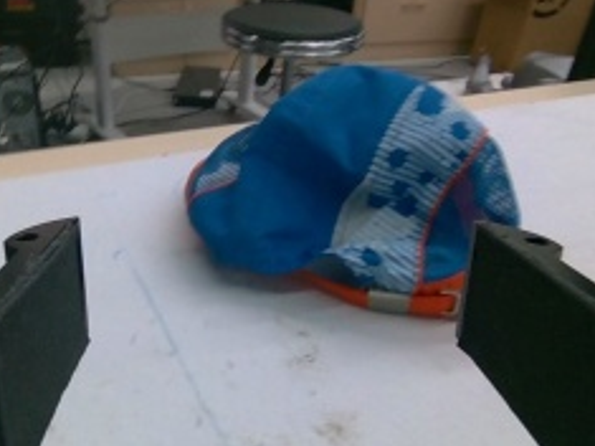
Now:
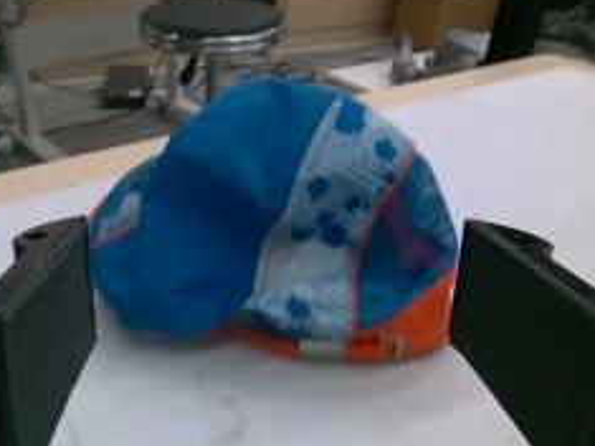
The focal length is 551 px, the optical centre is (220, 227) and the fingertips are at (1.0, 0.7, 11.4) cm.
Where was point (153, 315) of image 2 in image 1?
[243, 254]
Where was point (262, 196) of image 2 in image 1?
[346, 161]
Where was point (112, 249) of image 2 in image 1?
[213, 198]
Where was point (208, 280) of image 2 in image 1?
[293, 231]
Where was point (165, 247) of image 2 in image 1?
[259, 199]
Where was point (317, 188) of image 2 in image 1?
[395, 159]
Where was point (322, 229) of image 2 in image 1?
[396, 198]
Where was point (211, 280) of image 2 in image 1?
[295, 231]
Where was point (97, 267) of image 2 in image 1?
[199, 211]
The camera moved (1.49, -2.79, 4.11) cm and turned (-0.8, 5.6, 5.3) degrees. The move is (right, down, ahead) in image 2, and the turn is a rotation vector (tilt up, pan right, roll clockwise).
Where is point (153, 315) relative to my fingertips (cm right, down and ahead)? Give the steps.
Match in image 1: (243, 254)
Lens distortion: small
Corrected for the turn = (243, 254) rotated by (0.8, -5.6, -5.3) degrees = (191, 247)
Disparity in y = 247 - 315 = -68 px
Pixels from centre = 247 - 227 = 20 px
Depth = (focal length × move down - pixels from centre × move ahead) / disparity = (551 × (-2.79) - 20 × 4.11) / (-68) = (-1537.29 - 82.2) / (-68) = -1619.49 / (-68) = 23.8 cm
Right of the camera = (x - centre x) × depth / focal length = (153 - 220) × 23.8 / 551 = -2.9 cm
Down from the camera = (y - centre y) × depth / focal length = (315 - 227) × 23.8 / 551 = 3.8 cm
Offset = (right, down, depth) - fingertips = (-2.9, 3.8, 23.8) - (1.0, 0.7, 11.4) = (-3.9, 3.1, 12.4) cm
Is that point where the fingertips would close? no
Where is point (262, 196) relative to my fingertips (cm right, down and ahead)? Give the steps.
Match in image 1: (346, 161)
Lens distortion: small
Corrected for the turn = (346, 161) rotated by (0.8, -5.6, -5.3) degrees = (284, 146)
Disparity in y = 146 - 196 = -50 px
Pixels from centre = 146 - 227 = -81 px
Depth = (focal length × move down - pixels from centre × move ahead) / disparity = (551 × (-2.79) - (-81) × 4.11) / (-50) = (-1537.29 - (-332.91)) / (-50) = -1204.38 / (-50) = 24.1 cm
Right of the camera = (x - centre x) × depth / focal length = (262 - 220) × 24.1 / 551 = 1.8 cm
Down from the camera = (y - centre y) × depth / focal length = (196 - 227) × 24.1 / 551 = -1.4 cm
Offset = (right, down, depth) - fingertips = (1.8, -1.4, 24.1) - (1.0, 0.7, 11.4) = (0.8, -2.1, 12.7) cm
Is that point where the fingertips would close? no
